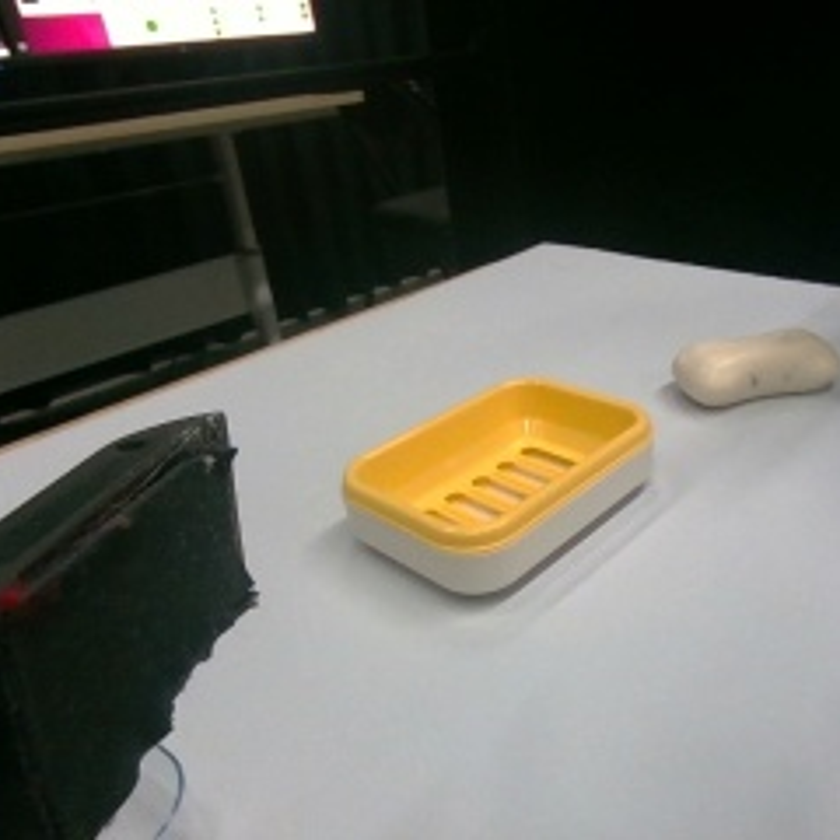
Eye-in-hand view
Let's figure out how wide the yellow rectangular dish is. Answer in centimetres.
Answer: 13.6
Let's figure out how wide the pale oblong soap bar is. Answer in centimetres.
Answer: 3.4
I need the length of the pale oblong soap bar. Answer in centimetres.
Answer: 9.3
How much is the distance from the yellow rectangular dish near 481,488 to the pale oblong soap bar near 775,362, in centimetres?
Answer: 18.6
Of the yellow rectangular dish and the pale oblong soap bar, which has the smaller depth?
Answer: yellow rectangular dish
